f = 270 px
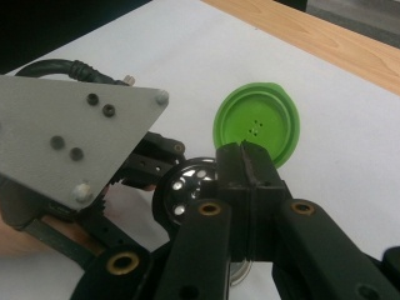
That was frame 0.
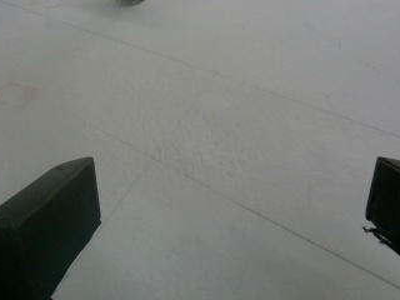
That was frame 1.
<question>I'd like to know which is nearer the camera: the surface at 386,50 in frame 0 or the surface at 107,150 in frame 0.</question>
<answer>Should be the surface at 107,150 in frame 0.</answer>
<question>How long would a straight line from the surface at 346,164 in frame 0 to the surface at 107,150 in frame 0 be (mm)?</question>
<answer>Roughly 199 mm in a straight line.</answer>
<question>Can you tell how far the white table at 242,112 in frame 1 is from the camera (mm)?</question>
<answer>The white table at 242,112 in frame 1 sits about 212 mm away.</answer>
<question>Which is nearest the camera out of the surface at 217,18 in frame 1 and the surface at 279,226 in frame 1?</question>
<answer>The surface at 279,226 in frame 1, by the look of it.</answer>
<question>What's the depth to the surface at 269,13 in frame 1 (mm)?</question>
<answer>It's 264 mm away.</answer>
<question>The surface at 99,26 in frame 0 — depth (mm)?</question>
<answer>The camera is 442 mm from the surface at 99,26 in frame 0.</answer>
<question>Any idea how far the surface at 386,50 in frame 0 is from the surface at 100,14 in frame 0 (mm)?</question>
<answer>The distance is about 419 mm.</answer>
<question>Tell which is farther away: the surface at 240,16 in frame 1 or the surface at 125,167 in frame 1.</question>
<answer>The surface at 240,16 in frame 1 is more distant.</answer>
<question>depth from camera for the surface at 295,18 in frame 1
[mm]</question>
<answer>That's 255 mm.</answer>
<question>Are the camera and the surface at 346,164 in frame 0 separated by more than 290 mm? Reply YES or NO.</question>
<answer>NO</answer>
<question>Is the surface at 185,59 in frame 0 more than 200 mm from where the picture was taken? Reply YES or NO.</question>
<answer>YES</answer>
